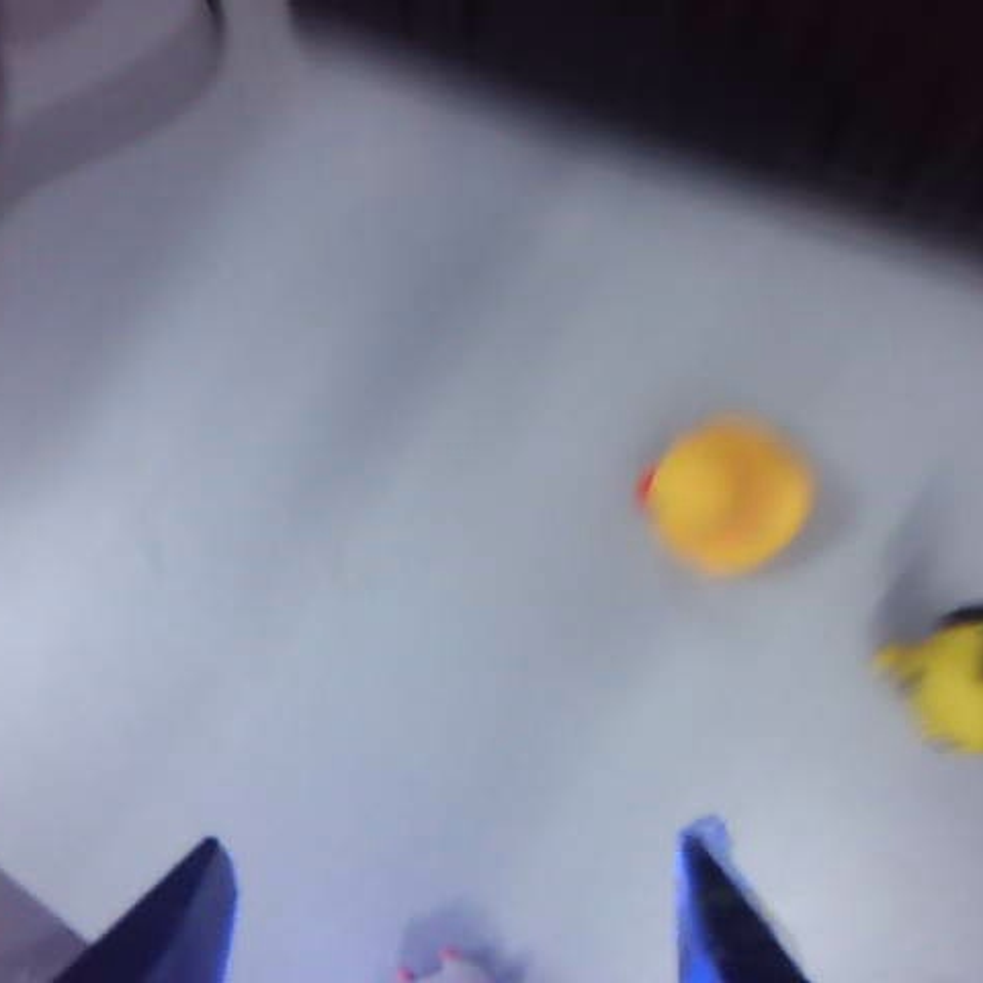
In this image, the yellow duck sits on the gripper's right.
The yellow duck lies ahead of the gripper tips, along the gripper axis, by 17.5 cm.
